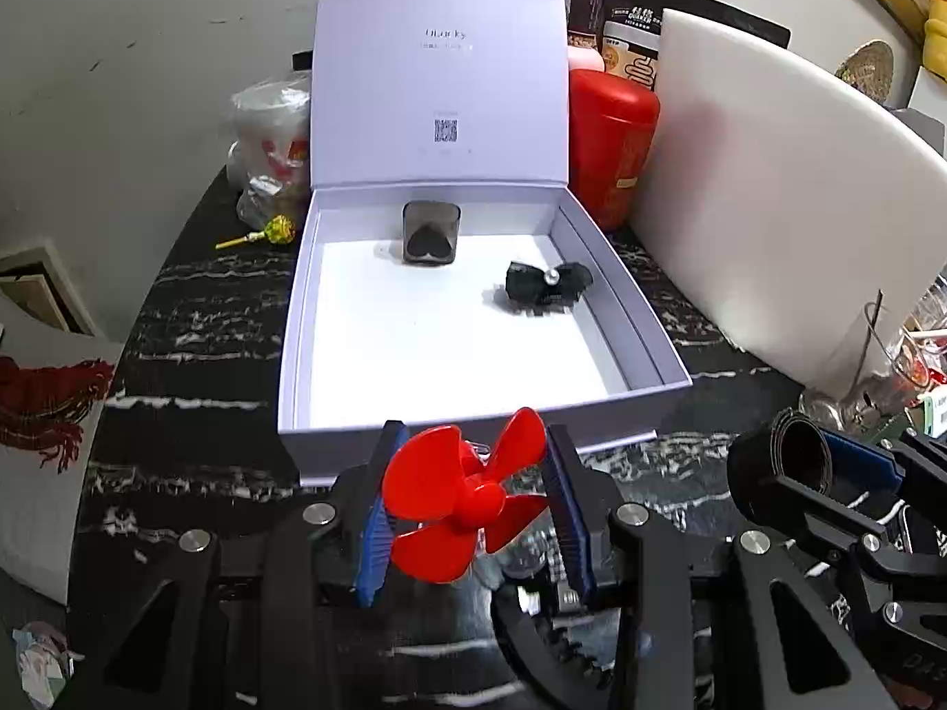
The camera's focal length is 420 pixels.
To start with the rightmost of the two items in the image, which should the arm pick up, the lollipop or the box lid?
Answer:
The box lid
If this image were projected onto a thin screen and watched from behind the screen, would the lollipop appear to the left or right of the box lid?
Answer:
Right
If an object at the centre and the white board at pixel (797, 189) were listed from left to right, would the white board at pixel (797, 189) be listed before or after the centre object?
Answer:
After
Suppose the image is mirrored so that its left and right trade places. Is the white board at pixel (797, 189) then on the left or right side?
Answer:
Left
